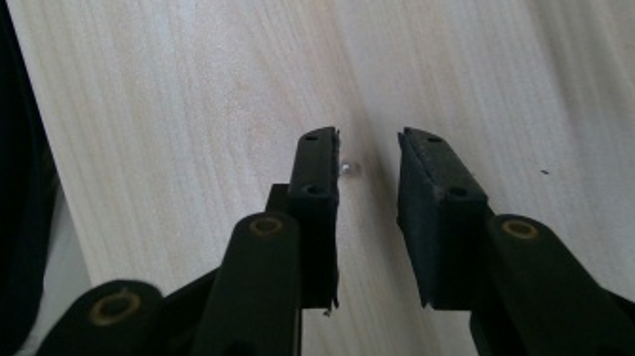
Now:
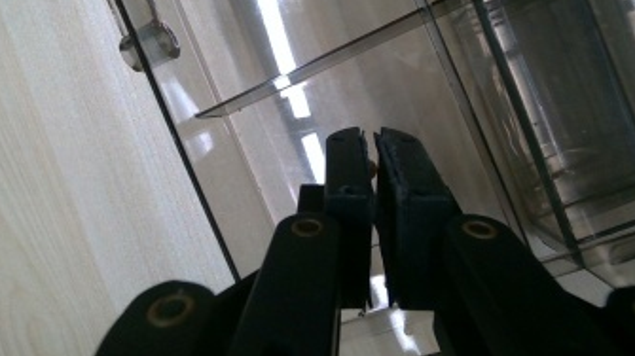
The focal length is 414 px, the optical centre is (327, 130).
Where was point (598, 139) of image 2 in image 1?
out of view
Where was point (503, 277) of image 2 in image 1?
on the gripper
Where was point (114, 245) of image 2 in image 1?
[376, 34]
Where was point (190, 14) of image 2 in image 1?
out of view
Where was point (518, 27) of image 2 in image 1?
out of view
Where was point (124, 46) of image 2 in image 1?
out of view
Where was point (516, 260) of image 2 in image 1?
on the gripper
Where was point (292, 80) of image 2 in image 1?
out of view
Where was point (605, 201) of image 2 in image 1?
out of view
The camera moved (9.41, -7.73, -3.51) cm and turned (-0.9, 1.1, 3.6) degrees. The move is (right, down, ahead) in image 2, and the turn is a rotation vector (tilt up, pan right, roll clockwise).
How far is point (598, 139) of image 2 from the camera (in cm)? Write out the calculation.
Same point in image 1: out of view, so can't triangulate
Depth by eye ≈ 14.2 cm
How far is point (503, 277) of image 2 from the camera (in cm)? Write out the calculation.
Same point in image 1: it moves with the camera, so can't triangulate
Depth by eye ≈ 5.7 cm
